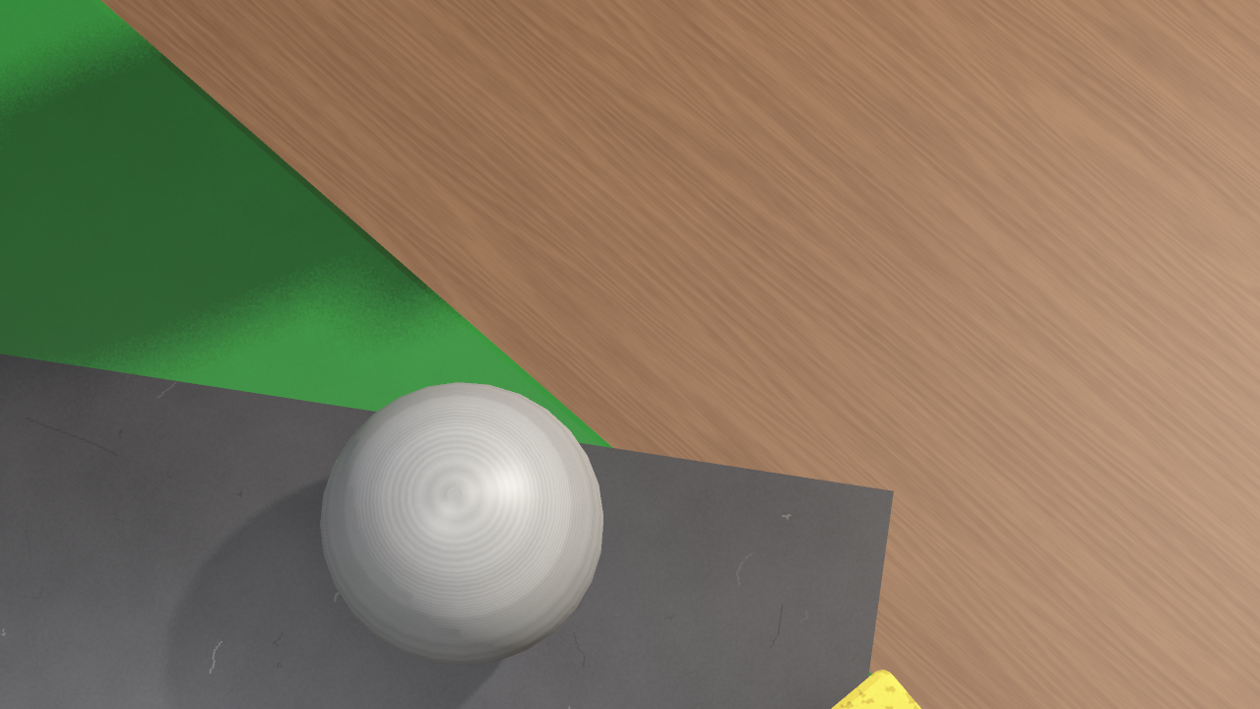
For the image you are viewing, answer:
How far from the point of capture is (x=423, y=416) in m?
0.651

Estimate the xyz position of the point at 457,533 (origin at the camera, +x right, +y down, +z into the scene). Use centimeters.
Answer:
(-3.9, 4.0, 63.7)

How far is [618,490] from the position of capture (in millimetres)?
707

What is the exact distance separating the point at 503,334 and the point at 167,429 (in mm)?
684

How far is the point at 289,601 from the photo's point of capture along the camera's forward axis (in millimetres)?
699

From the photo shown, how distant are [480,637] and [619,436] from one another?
2.398 ft

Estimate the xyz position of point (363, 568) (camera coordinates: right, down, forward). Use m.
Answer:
(-0.061, 0.049, 0.647)

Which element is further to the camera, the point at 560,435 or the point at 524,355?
the point at 524,355

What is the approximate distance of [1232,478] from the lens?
4.512 ft

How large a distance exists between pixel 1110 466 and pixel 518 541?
0.780 metres

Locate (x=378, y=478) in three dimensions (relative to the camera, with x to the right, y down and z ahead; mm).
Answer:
(-57, 28, 645)

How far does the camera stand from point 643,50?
1429mm

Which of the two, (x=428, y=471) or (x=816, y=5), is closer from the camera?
(x=428, y=471)

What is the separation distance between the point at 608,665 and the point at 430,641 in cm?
6.2

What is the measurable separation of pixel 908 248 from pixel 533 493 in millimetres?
781

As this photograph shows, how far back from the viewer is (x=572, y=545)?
650 mm

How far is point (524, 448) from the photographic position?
0.647 m

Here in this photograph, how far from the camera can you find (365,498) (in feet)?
2.117

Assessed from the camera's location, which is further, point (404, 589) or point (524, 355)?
point (524, 355)

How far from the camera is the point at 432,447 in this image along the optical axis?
644mm

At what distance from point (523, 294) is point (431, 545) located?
763mm
